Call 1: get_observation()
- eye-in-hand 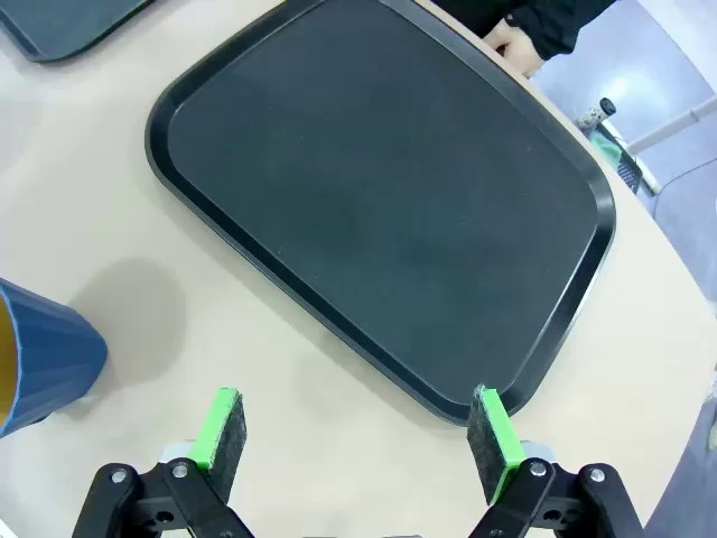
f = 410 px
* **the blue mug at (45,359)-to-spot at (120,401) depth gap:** 8.7 cm
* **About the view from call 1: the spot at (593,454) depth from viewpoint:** 29.8 cm
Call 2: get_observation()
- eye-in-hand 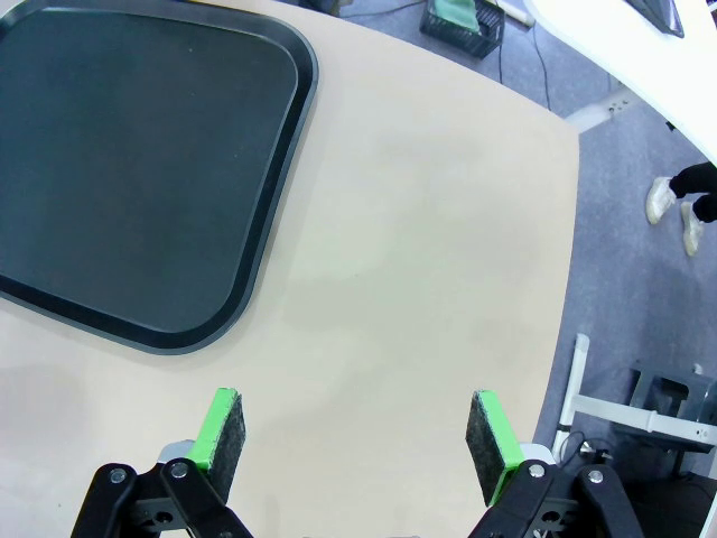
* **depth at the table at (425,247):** 31.1 cm
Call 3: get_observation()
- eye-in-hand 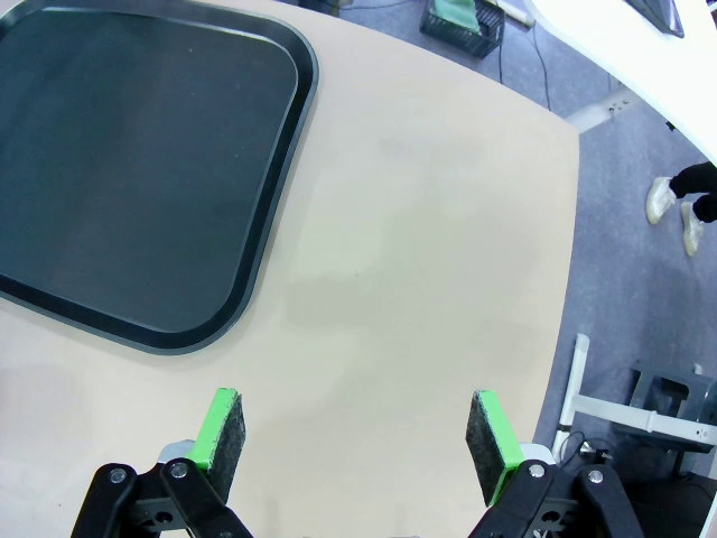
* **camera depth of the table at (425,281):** 30.9 cm
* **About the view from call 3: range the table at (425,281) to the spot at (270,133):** 16.2 cm
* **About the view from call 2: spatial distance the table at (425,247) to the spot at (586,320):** 128.1 cm
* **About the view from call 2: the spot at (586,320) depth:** 131.5 cm
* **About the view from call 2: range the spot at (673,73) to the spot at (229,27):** 65.0 cm
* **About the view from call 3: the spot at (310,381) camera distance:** 28.1 cm
